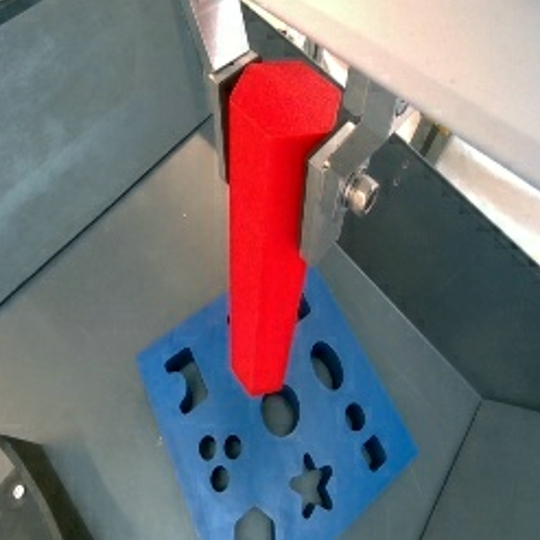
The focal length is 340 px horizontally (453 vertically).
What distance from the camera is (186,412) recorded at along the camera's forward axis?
1.304 feet

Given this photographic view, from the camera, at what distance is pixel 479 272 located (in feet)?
1.256

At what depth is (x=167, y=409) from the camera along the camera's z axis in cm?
36.5

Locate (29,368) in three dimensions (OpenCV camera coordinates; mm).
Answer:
(-301, 92, 415)

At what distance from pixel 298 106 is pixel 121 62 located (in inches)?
18.27

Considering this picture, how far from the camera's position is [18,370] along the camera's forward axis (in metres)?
0.413

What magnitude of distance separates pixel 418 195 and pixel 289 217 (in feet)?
1.017

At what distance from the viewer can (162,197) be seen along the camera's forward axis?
511 mm

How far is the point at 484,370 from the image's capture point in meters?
0.427

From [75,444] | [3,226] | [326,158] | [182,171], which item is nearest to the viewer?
[326,158]

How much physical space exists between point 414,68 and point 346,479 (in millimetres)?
348

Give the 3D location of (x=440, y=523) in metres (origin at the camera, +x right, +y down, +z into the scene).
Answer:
(0.189, 0.211, 0.382)

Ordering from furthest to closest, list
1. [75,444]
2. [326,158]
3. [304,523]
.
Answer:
[75,444], [304,523], [326,158]

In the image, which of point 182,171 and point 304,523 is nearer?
point 304,523

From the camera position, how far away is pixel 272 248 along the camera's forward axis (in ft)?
0.482

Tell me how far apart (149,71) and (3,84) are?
0.186 meters

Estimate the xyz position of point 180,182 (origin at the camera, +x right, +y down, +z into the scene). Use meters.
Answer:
(-0.139, -0.102, 0.523)

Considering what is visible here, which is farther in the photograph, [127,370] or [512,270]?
[127,370]

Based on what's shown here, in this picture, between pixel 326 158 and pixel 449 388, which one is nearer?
pixel 326 158

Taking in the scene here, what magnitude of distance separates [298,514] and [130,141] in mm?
437

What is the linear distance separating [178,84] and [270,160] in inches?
18.82

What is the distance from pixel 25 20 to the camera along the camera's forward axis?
0.419 metres

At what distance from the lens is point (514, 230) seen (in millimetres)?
464
